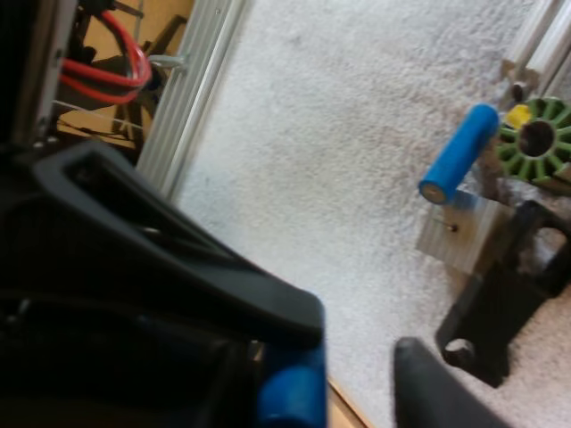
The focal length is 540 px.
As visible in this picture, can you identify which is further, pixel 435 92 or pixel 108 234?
pixel 435 92

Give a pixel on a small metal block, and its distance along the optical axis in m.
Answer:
(465,240), 0.281 m

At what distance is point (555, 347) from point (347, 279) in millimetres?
143

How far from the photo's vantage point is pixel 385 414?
1.110 ft

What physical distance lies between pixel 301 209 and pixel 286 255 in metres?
0.039

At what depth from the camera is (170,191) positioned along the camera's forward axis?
569 millimetres

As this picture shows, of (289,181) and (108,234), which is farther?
(289,181)

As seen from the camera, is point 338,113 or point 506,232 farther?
point 338,113

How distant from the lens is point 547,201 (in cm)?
27.5

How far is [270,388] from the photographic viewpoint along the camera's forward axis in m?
0.099

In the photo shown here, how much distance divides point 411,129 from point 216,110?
9.26 inches

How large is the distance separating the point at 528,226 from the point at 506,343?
0.193 ft

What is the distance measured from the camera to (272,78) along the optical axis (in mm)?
471

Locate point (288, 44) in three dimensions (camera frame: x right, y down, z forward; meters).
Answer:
(-0.003, -0.151, 0.460)

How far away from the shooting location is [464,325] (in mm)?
268

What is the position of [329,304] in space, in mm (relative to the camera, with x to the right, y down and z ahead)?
(27, 58, 387)

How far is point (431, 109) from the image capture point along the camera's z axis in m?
0.347

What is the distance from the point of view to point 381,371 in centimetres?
34.6
